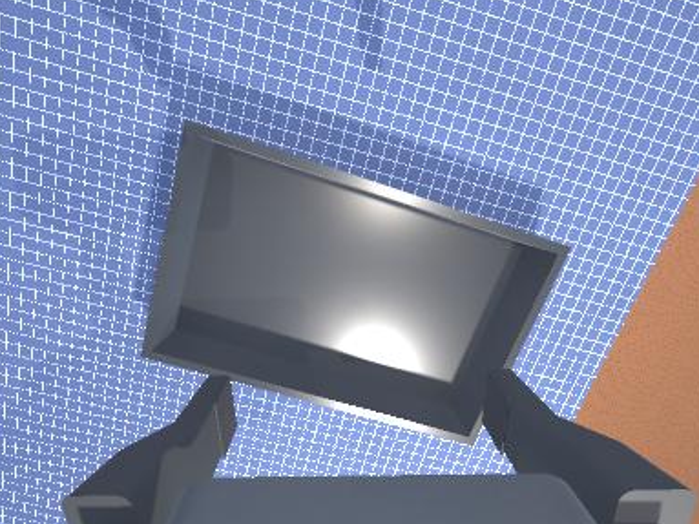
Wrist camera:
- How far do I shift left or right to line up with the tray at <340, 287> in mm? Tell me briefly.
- 5 mm to the left or so.
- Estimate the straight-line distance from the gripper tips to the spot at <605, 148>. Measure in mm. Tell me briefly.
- Looks like 269 mm.
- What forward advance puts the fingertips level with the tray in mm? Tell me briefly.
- Roughly 161 mm ahead of the tips.
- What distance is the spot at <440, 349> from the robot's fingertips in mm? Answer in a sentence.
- I estimate 190 mm.
